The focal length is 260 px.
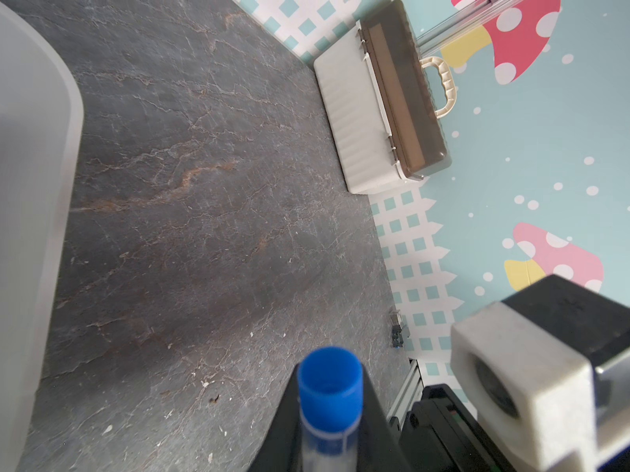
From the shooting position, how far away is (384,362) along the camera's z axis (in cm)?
54.8

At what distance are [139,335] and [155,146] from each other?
161 millimetres

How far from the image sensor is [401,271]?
2.331 feet

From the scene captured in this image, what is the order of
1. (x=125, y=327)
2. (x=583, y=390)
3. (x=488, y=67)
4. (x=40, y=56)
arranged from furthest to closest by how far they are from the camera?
1. (x=488, y=67)
2. (x=125, y=327)
3. (x=40, y=56)
4. (x=583, y=390)

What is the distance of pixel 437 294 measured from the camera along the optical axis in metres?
0.663

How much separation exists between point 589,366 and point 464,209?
63.4cm

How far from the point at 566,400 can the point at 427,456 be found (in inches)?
2.92

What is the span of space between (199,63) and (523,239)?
26.66 inches

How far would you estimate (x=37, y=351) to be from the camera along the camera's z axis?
12.5 centimetres

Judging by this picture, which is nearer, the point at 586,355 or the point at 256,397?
the point at 586,355

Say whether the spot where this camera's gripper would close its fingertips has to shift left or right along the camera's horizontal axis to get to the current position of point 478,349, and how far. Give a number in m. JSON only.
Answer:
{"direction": "right", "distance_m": 0.046}

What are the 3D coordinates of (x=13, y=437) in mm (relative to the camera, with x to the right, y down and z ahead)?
(-120, 75, 113)

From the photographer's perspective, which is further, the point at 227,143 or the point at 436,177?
the point at 436,177

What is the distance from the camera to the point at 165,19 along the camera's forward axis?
302 millimetres

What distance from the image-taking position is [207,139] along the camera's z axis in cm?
31.2

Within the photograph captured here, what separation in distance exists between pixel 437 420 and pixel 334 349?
9.8 centimetres

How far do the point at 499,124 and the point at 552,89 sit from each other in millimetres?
108

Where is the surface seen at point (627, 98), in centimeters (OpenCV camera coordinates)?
(59.1, -24.4, 46.5)

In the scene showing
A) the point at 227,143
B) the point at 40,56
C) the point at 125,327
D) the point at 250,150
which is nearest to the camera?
the point at 40,56

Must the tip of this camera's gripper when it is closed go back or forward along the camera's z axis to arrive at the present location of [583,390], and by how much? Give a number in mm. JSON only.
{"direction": "back", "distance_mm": 30}

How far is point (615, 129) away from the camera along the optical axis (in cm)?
47.6

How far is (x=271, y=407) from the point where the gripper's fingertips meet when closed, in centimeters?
24.3

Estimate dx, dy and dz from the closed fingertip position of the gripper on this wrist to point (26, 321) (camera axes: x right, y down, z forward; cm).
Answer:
(-13.4, -1.2, 2.9)

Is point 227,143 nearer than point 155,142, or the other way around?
point 155,142

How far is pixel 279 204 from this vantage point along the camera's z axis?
391mm

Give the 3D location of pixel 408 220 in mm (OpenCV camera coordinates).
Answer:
(251, -39, 696)

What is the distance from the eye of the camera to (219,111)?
33.8cm
